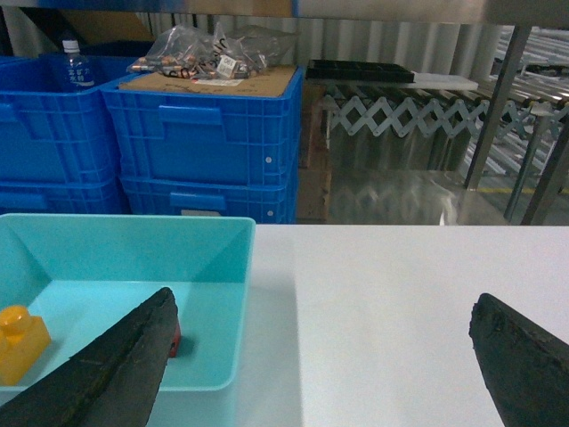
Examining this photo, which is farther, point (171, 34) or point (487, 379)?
point (171, 34)

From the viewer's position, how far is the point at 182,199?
0.670 metres

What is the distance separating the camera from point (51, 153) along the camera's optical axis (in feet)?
2.032

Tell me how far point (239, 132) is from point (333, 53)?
5.343 feet

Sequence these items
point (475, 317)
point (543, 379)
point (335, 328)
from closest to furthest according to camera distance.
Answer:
point (543, 379)
point (475, 317)
point (335, 328)

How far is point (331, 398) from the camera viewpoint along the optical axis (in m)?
0.351

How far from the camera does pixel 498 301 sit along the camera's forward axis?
91 millimetres

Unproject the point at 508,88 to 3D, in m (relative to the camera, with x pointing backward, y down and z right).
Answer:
(-1.223, -0.428, 0.766)

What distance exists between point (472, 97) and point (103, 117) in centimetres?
151.4

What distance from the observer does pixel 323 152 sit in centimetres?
120.0

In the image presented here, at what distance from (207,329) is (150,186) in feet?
1.180

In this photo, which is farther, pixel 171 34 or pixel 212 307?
pixel 171 34

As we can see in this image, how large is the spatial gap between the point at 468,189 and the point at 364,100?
22.10 inches

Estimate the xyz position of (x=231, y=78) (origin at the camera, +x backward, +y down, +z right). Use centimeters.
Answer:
(-79.3, -29.4, -11.6)

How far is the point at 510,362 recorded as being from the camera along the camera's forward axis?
83mm

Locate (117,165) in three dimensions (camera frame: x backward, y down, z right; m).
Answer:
(-0.682, -0.091, -0.317)

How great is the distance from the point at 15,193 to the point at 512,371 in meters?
0.779

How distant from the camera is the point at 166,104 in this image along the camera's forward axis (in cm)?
60.2

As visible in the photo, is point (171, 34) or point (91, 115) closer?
point (91, 115)

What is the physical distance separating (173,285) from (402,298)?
0.310 metres

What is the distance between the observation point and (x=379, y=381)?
0.370 meters

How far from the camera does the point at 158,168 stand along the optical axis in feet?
2.178

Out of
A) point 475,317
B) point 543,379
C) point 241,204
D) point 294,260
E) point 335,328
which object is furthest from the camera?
point 241,204
